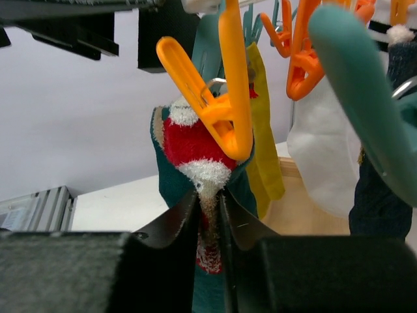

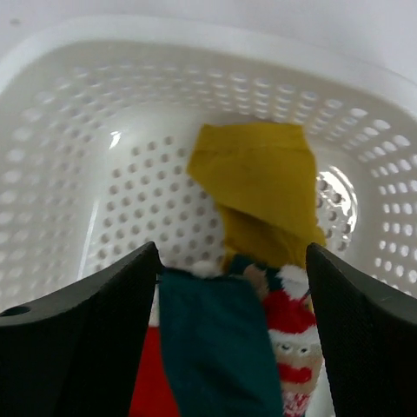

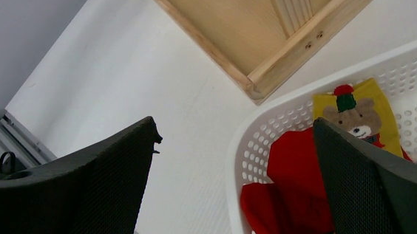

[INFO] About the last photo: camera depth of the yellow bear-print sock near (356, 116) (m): 0.285
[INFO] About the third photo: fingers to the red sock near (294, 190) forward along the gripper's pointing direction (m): 0.029
